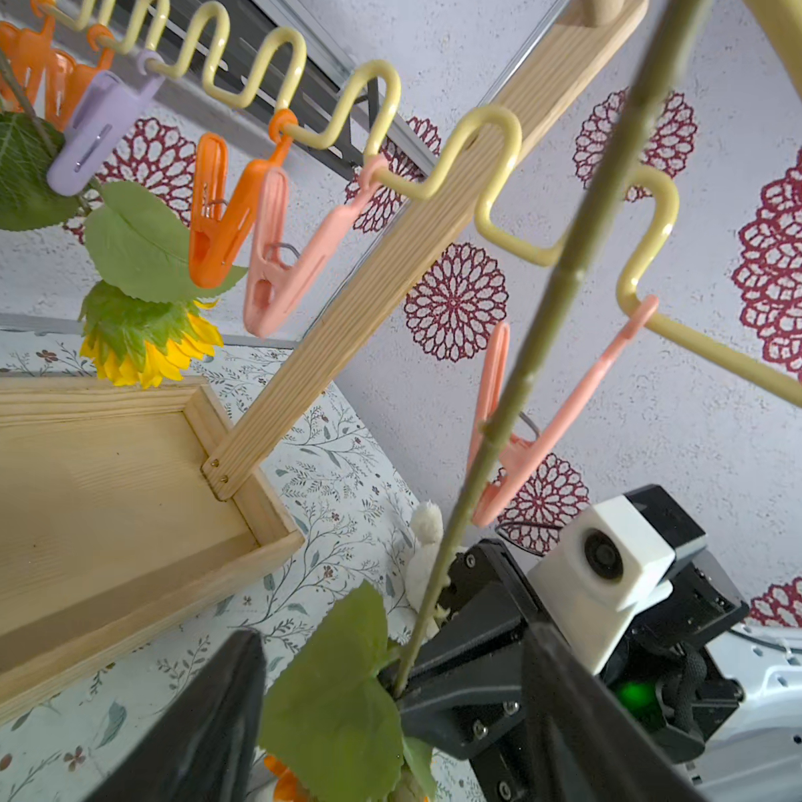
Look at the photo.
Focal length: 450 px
forward gap from the jaw tips along the tool axis to the sunflower seen at 154,347: 20.0 centimeters.
lateral move to align with the sunflower seen at 154,347: 15.4 centimeters left.
